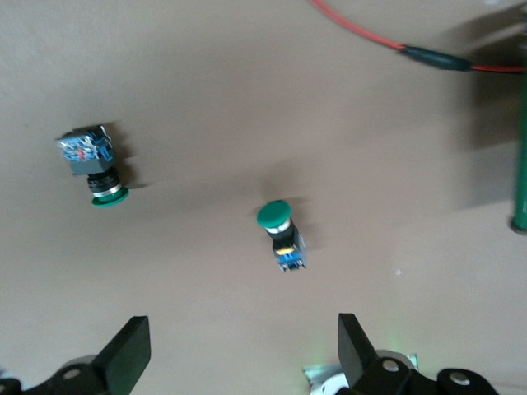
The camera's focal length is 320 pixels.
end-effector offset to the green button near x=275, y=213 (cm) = right: 2; up: 3; forward: 17
